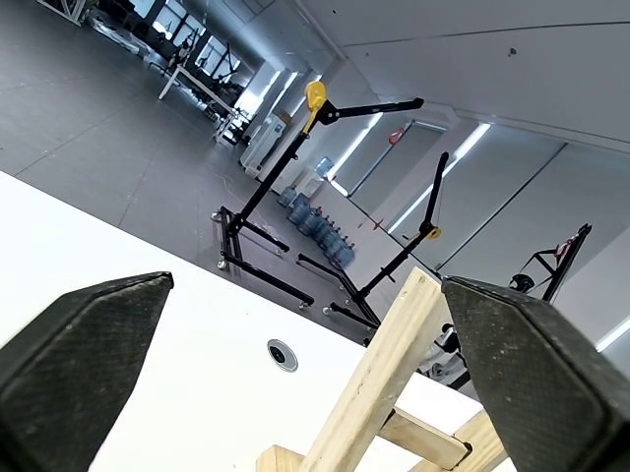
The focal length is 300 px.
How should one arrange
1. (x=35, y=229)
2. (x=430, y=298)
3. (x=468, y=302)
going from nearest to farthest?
(x=468, y=302) → (x=430, y=298) → (x=35, y=229)

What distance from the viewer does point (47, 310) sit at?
6.3 centimetres

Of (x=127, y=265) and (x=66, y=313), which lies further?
(x=127, y=265)

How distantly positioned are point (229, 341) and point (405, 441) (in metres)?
0.253

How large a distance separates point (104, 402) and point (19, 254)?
315 mm

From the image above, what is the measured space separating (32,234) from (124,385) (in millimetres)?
341

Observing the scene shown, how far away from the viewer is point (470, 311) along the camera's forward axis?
0.083m

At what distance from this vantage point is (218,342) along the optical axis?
0.371m

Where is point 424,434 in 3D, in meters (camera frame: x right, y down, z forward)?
(0.075, 0.121, 0.205)

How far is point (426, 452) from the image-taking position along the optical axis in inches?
8.44

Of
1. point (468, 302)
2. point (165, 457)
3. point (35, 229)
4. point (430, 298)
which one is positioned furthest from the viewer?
point (35, 229)

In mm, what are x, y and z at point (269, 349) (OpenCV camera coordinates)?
(-66, 133, 433)

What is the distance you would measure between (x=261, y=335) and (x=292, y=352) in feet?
0.204

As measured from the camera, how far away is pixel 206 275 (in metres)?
0.470

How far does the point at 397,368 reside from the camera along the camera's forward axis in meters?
0.156

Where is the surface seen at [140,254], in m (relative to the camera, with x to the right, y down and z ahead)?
(-0.233, -0.005, 0.401)

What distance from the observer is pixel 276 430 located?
32.6 cm

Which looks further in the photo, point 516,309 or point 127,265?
point 127,265

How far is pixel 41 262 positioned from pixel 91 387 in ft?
1.033

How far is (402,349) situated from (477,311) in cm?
8.3

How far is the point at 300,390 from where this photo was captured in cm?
41.0

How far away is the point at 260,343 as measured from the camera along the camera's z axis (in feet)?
1.411
